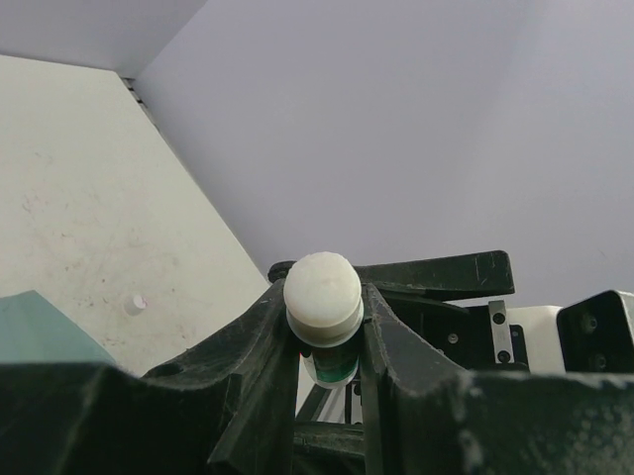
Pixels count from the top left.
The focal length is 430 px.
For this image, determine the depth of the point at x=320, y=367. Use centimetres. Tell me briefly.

Estimated at 12.2 centimetres.

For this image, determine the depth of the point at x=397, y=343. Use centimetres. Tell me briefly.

Estimated at 8.8 centimetres.

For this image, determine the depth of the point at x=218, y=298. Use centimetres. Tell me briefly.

Estimated at 71.9 centimetres.

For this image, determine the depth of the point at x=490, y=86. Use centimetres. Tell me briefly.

Estimated at 72.8 centimetres.

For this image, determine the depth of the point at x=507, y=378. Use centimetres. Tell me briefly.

Estimated at 3.1 centimetres.

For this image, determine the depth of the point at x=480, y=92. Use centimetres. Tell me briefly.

Estimated at 73.3 centimetres.

